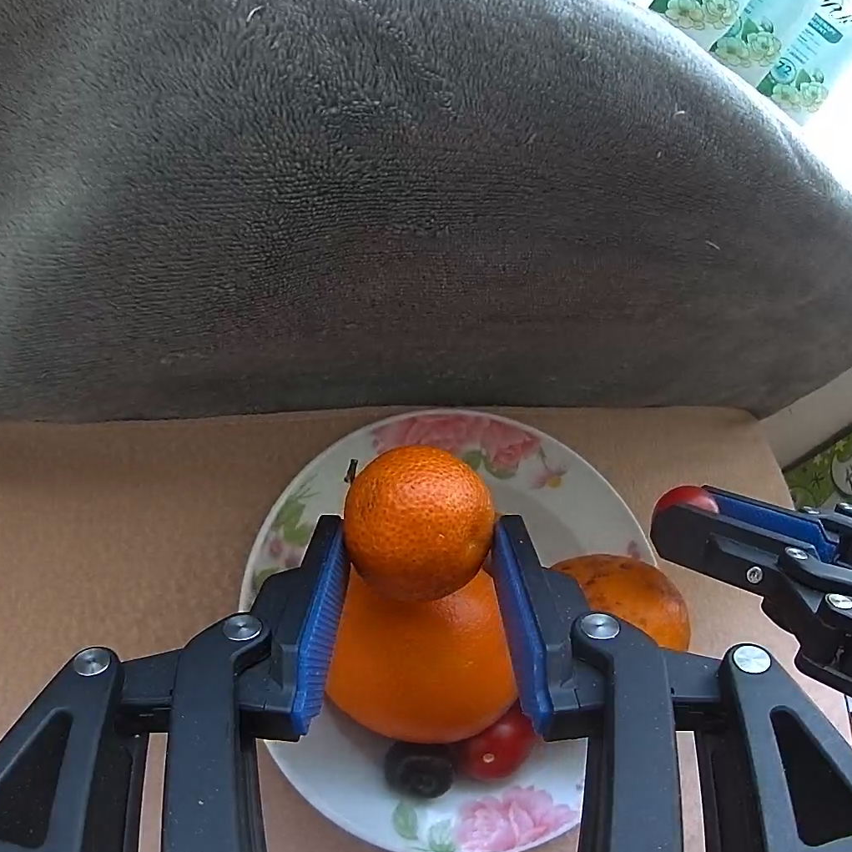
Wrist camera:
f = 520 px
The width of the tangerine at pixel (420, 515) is 33 millimetres.
